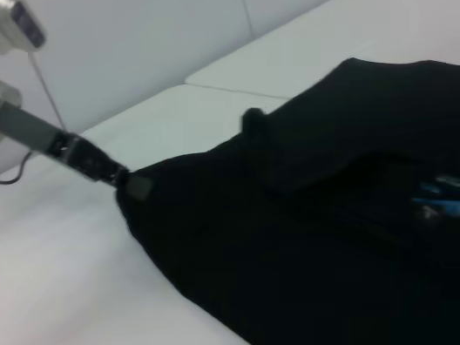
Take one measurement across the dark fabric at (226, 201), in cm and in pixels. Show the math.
Actual size ~ 28.4 cm
Edge pixels: (118, 201), (415, 201)
Size in pixels = 415 - 118 = 297 px
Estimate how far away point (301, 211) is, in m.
0.437
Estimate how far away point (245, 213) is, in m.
0.460
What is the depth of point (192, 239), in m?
0.447
